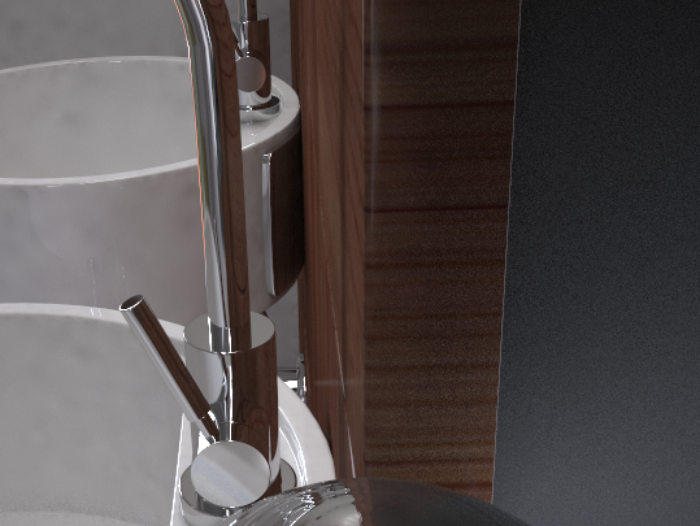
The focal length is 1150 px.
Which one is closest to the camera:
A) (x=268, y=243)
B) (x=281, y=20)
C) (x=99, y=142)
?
(x=268, y=243)

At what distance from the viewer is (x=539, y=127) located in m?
0.32

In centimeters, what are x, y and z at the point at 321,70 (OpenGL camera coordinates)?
(-1, 10, -57)

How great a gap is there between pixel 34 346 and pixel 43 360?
0.01m

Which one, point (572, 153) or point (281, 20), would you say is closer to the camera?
point (572, 153)

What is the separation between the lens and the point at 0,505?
0.77 m

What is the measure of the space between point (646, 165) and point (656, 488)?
0.36ft

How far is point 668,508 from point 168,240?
659 mm

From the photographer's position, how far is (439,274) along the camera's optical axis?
0.33 meters

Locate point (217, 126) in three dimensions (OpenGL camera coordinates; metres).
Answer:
(-0.05, 0.06, -0.46)

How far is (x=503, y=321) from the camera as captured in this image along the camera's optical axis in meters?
0.34

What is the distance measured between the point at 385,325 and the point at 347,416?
120 mm

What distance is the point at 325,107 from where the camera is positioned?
0.54 meters

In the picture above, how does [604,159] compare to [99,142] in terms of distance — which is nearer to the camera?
[604,159]

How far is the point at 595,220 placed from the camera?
0.33 metres

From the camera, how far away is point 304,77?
905 millimetres

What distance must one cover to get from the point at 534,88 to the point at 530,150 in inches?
0.7

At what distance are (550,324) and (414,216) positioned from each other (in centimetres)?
6

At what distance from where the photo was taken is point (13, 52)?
1550 millimetres

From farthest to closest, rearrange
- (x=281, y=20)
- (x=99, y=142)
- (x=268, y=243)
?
1. (x=281, y=20)
2. (x=99, y=142)
3. (x=268, y=243)

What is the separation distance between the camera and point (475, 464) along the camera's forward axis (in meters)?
0.36

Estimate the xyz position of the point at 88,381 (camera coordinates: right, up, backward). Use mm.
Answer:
(-168, -76, -729)

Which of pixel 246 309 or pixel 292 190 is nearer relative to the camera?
pixel 246 309
